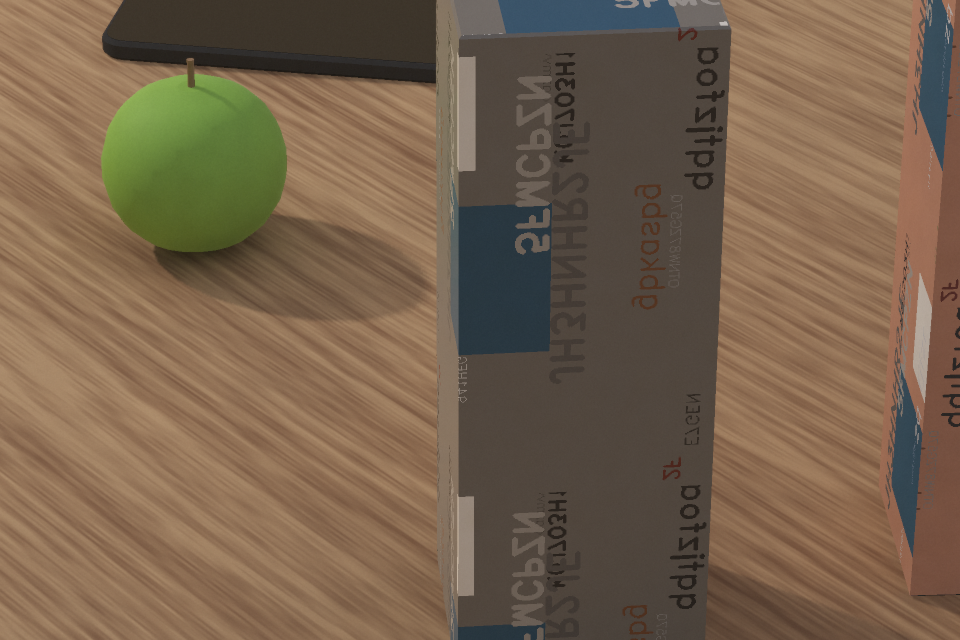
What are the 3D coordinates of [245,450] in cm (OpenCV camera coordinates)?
(-7.4, 4.1, 110.7)

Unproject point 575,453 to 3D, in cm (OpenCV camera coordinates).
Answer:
(2.6, 3.7, 95.8)

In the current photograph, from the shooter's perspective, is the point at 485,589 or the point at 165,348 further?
the point at 165,348

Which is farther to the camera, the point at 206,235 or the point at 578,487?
the point at 206,235

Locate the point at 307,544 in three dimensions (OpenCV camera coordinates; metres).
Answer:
(-0.052, 0.068, 1.060)

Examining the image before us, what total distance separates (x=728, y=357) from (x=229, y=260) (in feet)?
0.599

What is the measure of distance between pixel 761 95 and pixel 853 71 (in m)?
0.043

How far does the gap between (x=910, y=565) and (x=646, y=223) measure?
16.8cm

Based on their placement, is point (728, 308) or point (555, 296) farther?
point (728, 308)

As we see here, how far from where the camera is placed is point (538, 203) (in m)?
0.919

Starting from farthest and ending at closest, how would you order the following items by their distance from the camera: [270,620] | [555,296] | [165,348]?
[165,348], [270,620], [555,296]

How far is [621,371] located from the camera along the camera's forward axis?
0.947 metres

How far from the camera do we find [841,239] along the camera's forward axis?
1.232 metres

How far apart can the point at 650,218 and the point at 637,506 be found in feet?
0.296

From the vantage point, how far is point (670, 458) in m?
0.962

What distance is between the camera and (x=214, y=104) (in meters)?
1.194

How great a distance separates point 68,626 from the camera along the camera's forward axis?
3.350 ft

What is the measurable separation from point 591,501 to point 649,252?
3.11 inches

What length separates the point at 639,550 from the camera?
0.976 meters

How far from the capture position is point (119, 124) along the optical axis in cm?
120.0

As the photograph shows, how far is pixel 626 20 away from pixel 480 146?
0.165 feet

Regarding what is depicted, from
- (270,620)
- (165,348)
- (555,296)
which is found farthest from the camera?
(165,348)

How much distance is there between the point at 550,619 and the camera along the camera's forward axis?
984 millimetres
